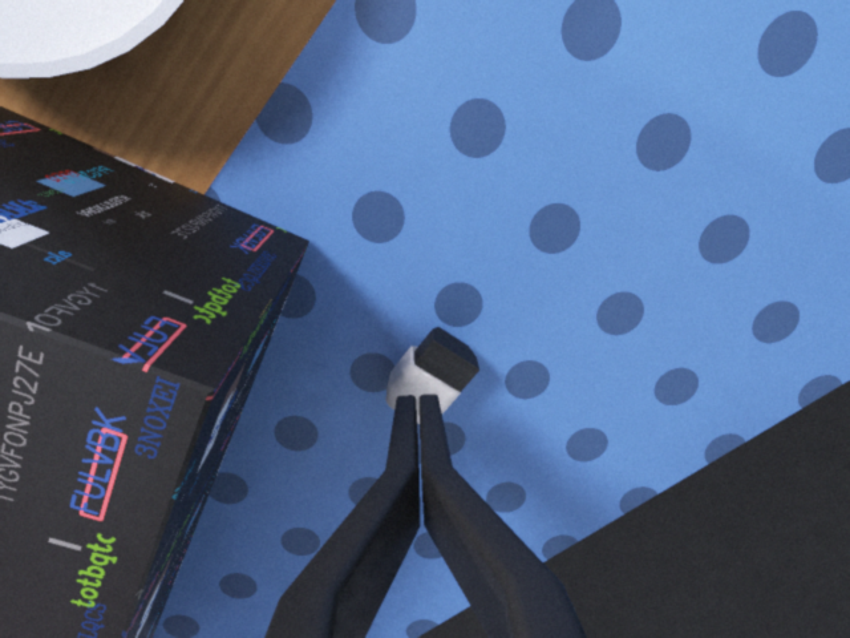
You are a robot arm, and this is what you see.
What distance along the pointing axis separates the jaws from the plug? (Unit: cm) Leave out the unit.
2.3
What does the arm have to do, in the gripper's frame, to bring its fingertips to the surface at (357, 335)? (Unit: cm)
2.1 left, 1.0 up, 3.9 forward
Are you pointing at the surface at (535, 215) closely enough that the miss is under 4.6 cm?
No.
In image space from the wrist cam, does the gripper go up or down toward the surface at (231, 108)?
up
